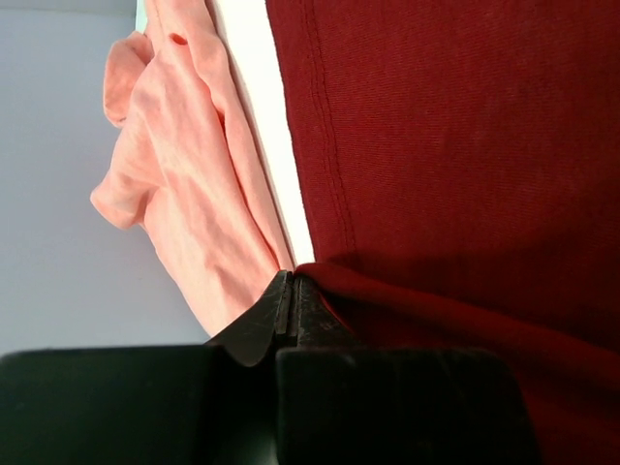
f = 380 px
How much further from the camera does the surface at (90,226) appear to be than the surface at (481,281)? Round it.
~31 cm
Is the surface at (443,118) out past 20 cm from the camera? Return a boolean.
false
How much distance separates the camera from the surface at (326,46)? Round it.
~13 cm
Report the depth value at the surface at (596,172). Round it.
~7 cm
Along the viewing direction, how far away is the surface at (88,184)? Round it.
~41 cm
the depth at the surface at (473,345)? Round it.
~10 cm
